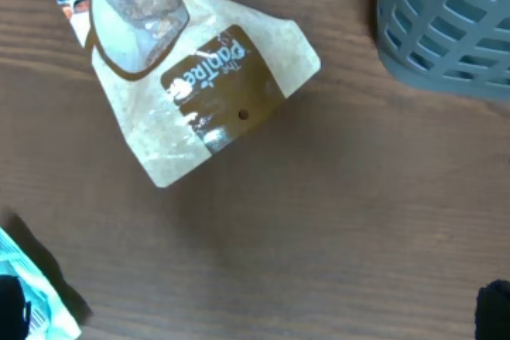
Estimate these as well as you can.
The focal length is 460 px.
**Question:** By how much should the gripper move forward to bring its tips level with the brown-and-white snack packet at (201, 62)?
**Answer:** ~0.236 metres

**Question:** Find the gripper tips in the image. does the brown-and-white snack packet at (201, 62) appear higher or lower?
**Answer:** higher

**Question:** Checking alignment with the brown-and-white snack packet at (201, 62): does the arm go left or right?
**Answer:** left

